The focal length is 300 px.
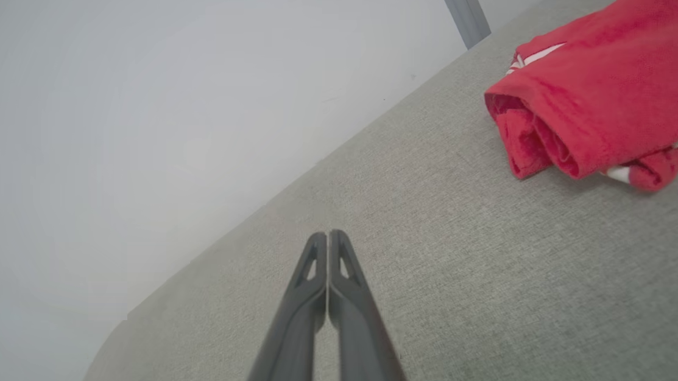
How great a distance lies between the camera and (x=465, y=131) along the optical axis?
0.880 ft

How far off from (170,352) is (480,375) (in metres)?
0.339

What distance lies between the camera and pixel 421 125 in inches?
12.57

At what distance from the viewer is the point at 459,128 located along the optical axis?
27.6cm

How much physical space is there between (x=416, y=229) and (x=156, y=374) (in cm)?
33.4

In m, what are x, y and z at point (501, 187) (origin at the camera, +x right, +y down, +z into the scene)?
(0.109, -0.002, 0.209)

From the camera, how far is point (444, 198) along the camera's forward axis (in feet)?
0.761

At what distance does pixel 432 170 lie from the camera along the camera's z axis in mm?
259

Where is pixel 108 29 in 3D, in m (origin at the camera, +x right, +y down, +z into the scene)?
(-0.346, -0.242, 0.422)

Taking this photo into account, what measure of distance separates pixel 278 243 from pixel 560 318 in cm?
25.9

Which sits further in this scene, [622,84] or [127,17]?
[127,17]

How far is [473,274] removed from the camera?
0.602ft

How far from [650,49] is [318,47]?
0.429 m

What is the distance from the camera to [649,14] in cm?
17.5

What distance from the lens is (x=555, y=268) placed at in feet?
0.525

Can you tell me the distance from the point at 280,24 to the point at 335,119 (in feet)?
0.593

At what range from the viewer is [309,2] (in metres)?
0.475

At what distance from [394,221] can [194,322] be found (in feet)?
0.878

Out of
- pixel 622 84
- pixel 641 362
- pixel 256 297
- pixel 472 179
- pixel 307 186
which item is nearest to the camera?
pixel 641 362

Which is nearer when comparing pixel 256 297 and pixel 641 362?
pixel 641 362

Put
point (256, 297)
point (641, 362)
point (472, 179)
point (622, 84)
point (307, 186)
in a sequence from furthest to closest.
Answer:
point (307, 186), point (256, 297), point (472, 179), point (622, 84), point (641, 362)

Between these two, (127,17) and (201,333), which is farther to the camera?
(127,17)

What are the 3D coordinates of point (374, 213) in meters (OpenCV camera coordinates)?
(0.032, 0.021, 0.267)
